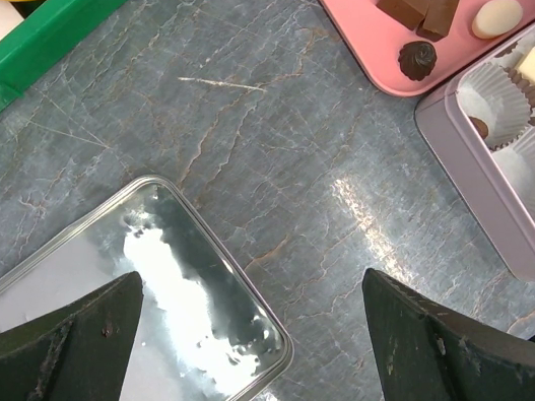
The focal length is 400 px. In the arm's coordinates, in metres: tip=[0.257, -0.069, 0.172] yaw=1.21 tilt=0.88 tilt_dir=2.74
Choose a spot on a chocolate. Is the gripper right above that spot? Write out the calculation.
Chocolate: at (418, 56)
Spot straight below the gripper: (245, 253)
Offset right in the picture ≈ 0.132 m
Offset up in the picture ≈ 0.150 m
Picture right, in the arm's axes = (cos(yaw), sin(yaw)) = (cos(1.21), sin(1.21)) = (0.353, 0.936)
Picture up, in the arm's axes = (-sin(yaw), cos(yaw)) = (-0.936, 0.353)
Move = offset right × picture right + offset up × picture up = 0.132 × (0.353, 0.936) + 0.150 × (-0.936, 0.353) = (-0.094, 0.177) m
Target = tip + move = (0.257, -0.069) + (-0.094, 0.177) = (0.163, 0.108) m
Distance to move = √((-0.094)² + 0.177²) = 0.200 m
Lined up (within 0.02 m)? 0.200 ≥ 0.02, so no
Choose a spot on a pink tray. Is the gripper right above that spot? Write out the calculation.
Pink tray: at (376, 38)
Spot straight below the gripper: (245, 253)
Offset right in the picture ≈ 0.103 m
Offset up in the picture ≈ 0.169 m
Picture right, in the arm's axes = (cos(yaw), sin(yaw)) = (cos(1.21), sin(1.21)) = (0.353, 0.936)
Picture up, in the arm's axes = (-sin(yaw), cos(yaw)) = (-0.936, 0.353)
Move = offset right × picture right + offset up × picture up = 0.103 × (0.353, 0.936) + 0.169 × (-0.936, 0.353) = (-0.122, 0.156) m
Target = tip + move = (0.257, -0.069) + (-0.122, 0.156) = (0.135, 0.087) m
Distance to move = √((-0.122)² + 0.156²) = 0.198 m
Lined up (within 0.02 m)? 0.198 ≥ 0.02, so no
